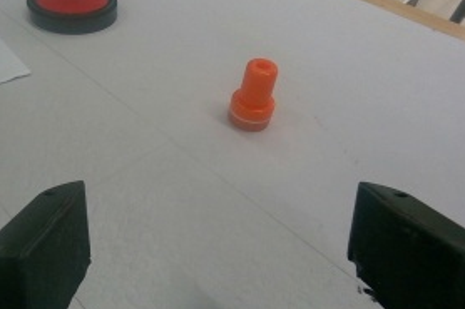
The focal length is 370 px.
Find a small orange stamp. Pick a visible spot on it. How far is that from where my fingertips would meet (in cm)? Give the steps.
Where the fingertips would meet: at (215, 204), depth ≈ 11.2 cm
Small orange stamp: at (255, 94), depth ≈ 20.5 cm
Forward = object depth − fingertip depth = 20.5 − 11.2 = 9.3 cm
Right of the fingertips ≈ 3.0 cm
Down from the fingertips ≈ -5.7 cm
Total distance = √(forward² + right² + down²) = √(9.3² + 3.0² + (-5.7)²) = 11.3 cm
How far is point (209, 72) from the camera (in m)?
0.258
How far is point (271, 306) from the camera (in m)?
0.150
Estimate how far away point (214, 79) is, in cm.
25.2
